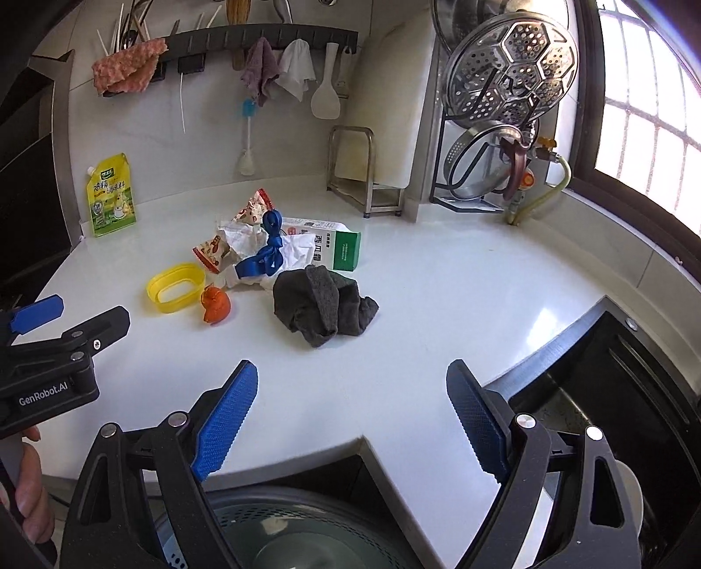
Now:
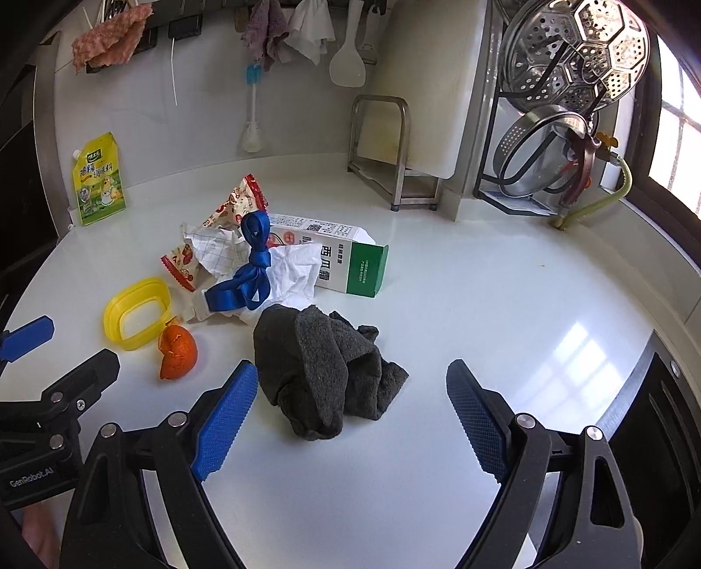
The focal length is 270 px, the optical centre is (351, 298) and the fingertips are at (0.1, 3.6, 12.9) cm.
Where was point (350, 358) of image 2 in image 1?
[340, 286]
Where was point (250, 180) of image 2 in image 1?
[262, 193]
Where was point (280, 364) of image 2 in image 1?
[295, 298]
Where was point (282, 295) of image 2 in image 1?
[289, 267]
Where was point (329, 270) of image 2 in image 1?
[320, 253]
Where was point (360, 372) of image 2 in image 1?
[346, 301]
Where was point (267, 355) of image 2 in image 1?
[283, 299]
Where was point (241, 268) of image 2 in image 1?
[261, 249]
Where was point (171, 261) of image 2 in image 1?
[200, 251]
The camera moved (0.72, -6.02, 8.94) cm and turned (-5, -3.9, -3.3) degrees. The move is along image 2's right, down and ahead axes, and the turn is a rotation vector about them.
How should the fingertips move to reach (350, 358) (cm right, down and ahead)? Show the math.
Match in image 1: (340, 286)
Lens distortion: small
With the camera's turn undone = (340, 286) rotated by (5, 3.9, 3.3) degrees = (360, 262)
Parallax in y = 262 − 358 = -96 px
Pixels from centre = 262 − 298 = -36 px
Depth = (focal length × move down − pixels from centre × move ahead) / parallax = (270 × (-6.02) − (-36) × 8.94) / (-96) = (-1625.4 − (-321.84)) / (-96) = -1303.56 / (-96) = 13.6 cm
Right of the camera = (x − centre x) × depth / focal length = (350 − 351) × 13.6 / 270 = -0.1 cm
Down from the camera = (y − centre y) × depth / focal length = (358 − 298) × 13.6 / 270 = 3.0 cm
Offset = (right, down, depth) − fingertips = (-0.1, 3.0, 13.6) − (0.1, 3.6, 12.9) = (-0.2, -0.6, 0.7) cm
Between the fingers? maybe
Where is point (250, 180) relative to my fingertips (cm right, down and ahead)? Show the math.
Match in image 1: (262, 193)
Lens distortion: noticeable, but triangulation still works here
With the camera's turn undone = (262, 193) rotated by (5, 3.9, 3.3) degrees = (286, 163)
Parallax in x = 286 − 250 = 36 px
Pixels from centre = 286 − 351 = -65 px
Depth = (focal length × move right − pixels from centre × move ahead) / parallax = (270 × 0.72 − (-65) × 8.94) / 36 = (194.4 − (-581.1)) / 36 = 775.5 / 36 = 21.5 cm
Right of the camera ≈ -9.1 cm
Down from the camera ≈ -10.7 cm
Offset = (right, down, depth) − fingertips = (-9.1, -10.7, 21.5) − (0.1, 3.6, 12.9) = (-9.2, -14.3, 8.6) cm
Between the fingers? no
